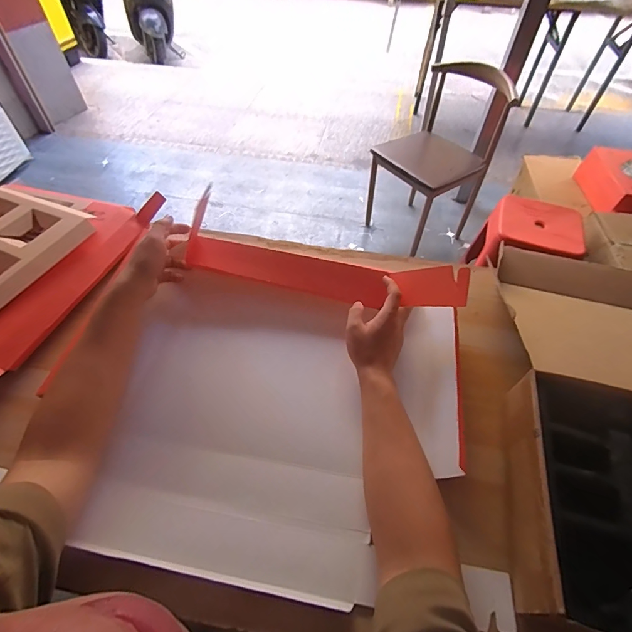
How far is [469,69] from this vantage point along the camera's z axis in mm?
1674

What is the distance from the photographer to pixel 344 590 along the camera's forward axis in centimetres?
39.4

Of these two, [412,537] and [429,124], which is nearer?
[412,537]

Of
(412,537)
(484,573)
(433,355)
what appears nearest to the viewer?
(412,537)

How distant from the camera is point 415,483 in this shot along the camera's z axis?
0.404 meters

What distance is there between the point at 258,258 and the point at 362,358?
25.5 centimetres

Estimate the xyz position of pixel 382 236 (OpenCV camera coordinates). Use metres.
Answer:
(0.399, -0.474, 2.139)

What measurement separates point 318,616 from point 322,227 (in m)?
2.007

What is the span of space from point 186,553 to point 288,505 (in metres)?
0.122

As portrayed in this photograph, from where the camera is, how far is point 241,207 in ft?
7.643

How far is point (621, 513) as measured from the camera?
1.274 ft

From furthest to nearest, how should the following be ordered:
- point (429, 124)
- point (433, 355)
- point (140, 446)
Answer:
point (429, 124), point (433, 355), point (140, 446)

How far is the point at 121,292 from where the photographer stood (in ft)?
1.659

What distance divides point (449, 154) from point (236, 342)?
174.1 cm

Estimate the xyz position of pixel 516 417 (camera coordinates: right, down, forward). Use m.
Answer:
(0.268, 0.135, 0.477)

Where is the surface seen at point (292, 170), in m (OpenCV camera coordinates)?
(-0.174, -1.073, 2.648)

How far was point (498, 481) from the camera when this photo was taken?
1.511 feet

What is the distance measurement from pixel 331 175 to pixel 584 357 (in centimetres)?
233.8

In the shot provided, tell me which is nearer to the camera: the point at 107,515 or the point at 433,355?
the point at 107,515

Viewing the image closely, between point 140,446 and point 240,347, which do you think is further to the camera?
point 240,347

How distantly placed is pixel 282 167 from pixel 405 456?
8.602 ft

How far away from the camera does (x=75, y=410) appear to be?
0.441m

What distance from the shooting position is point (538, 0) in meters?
1.570
